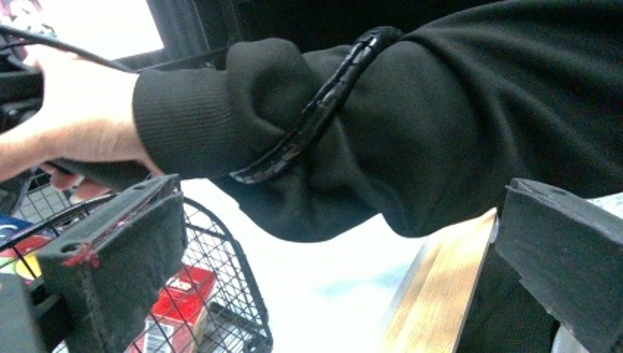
Input: Is it the surface at (30, 180) or the surface at (62, 96) that's closer to the camera?
A) the surface at (62, 96)
B) the surface at (30, 180)
Output: A
Input: Is it the surface at (35, 127) or the surface at (34, 72) that's closer to the camera?
A) the surface at (34, 72)
B) the surface at (35, 127)
Output: B
Input: Taking 80 mm as the threshold, is the surface at (69, 90) beyond it from the camera?
A) No
B) Yes
Output: B
Input: Depth reading at the surface at (58, 153)?
A) 168 mm
B) 365 mm
Output: A
Input: Would you say the surface at (58, 69) sits under 400 mm away from the camera?
A) No
B) Yes
Output: B
